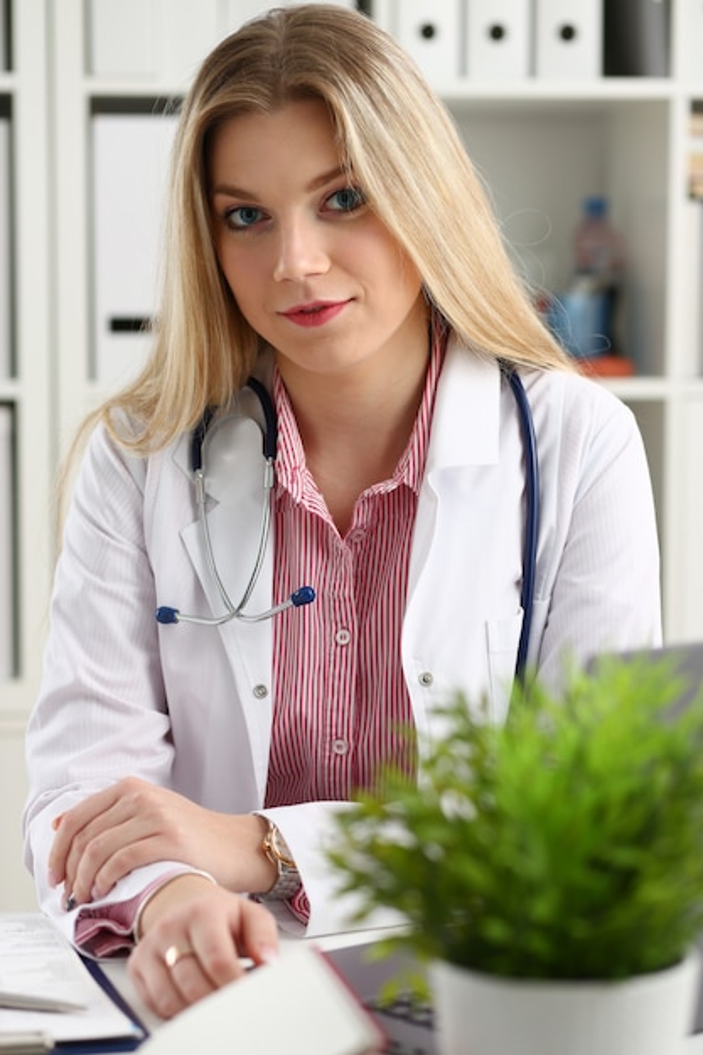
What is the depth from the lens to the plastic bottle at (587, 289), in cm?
253.1
